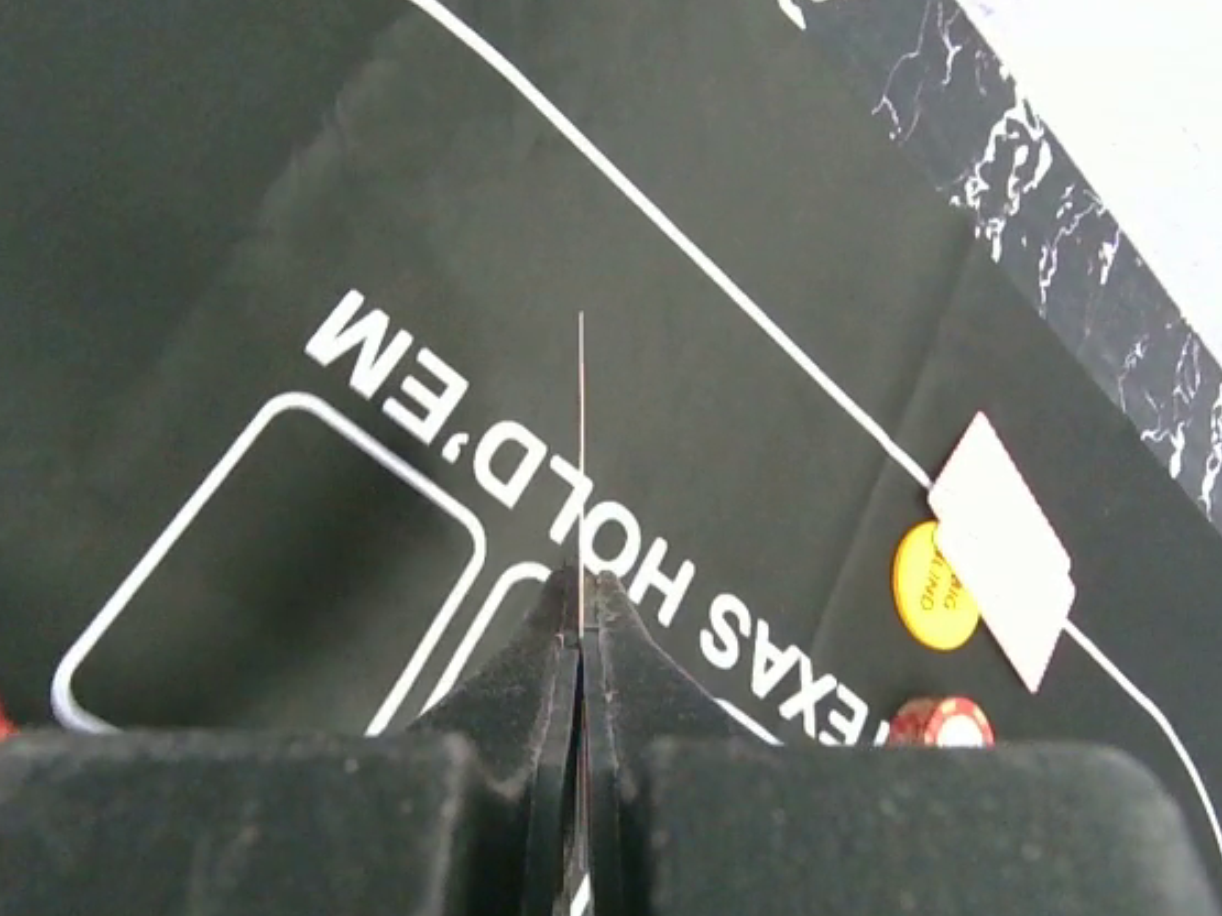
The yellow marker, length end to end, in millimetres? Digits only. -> 48
